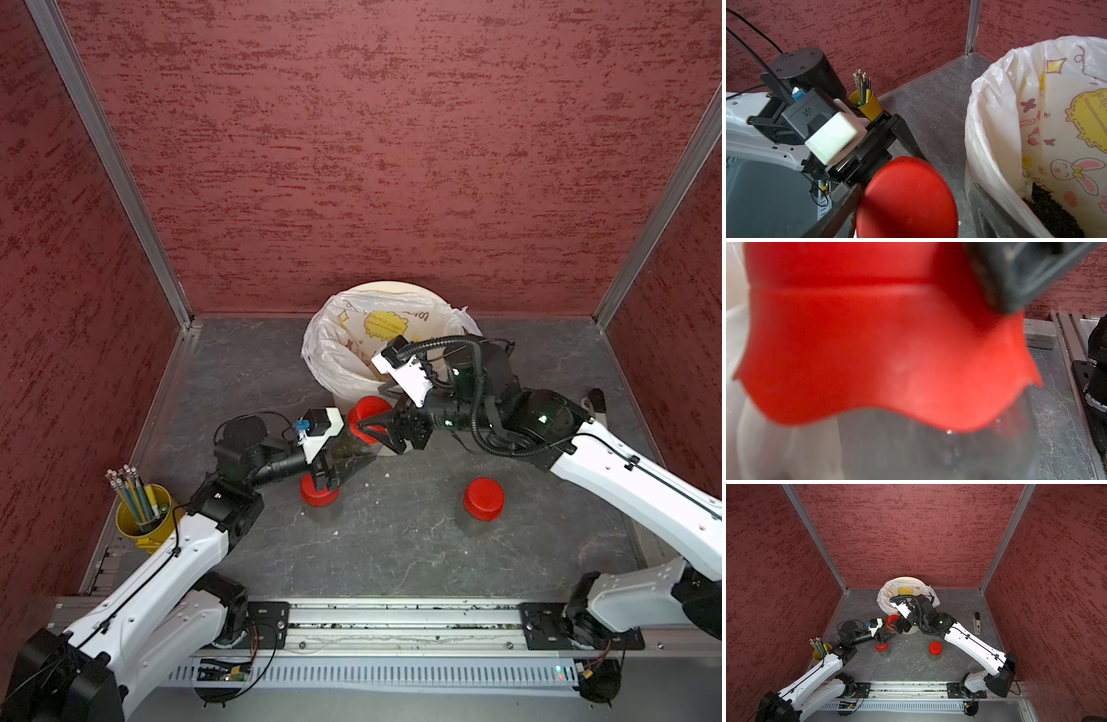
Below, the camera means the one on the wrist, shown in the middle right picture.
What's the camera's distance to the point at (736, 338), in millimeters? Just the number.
107

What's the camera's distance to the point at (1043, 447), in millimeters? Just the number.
424

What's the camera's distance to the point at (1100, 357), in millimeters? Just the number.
409

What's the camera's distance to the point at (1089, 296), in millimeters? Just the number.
702

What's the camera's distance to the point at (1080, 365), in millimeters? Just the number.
553

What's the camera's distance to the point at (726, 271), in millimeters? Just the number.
256

